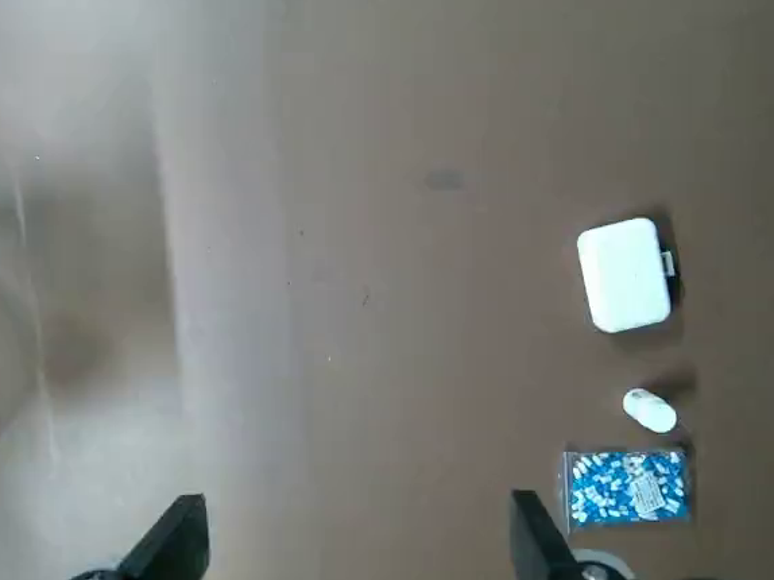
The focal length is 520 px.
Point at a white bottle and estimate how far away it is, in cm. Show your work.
Pixel: (649, 409)
Edge pixels: (628, 394), (673, 428)
Span in the image = √((673 − 628)² + (428 − 394)²) = 56 px
Physical span ≈ 5.9 cm
Depth = focal length × physical span / span in the image = 520 × 5.9 / 56 = 54.8 cm
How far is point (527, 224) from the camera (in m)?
0.554
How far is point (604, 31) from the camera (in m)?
0.531
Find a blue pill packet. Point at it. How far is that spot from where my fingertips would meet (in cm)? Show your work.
Where the fingertips would meet: at (362, 496), depth ≈ 15.6 cm
Blue pill packet: at (612, 487), depth ≈ 57.0 cm
Ahead = object depth − fingertip depth = 57.0 − 15.6 = 41.4 cm
Right of the fingertips ≈ 25.1 cm
Down from the fingertips ≈ 13.6 cm
Distance = √(ahead² + right² + down²) = √(41.4² + 25.1² + 13.6²) = 50.3 cm
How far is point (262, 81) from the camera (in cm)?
54.8
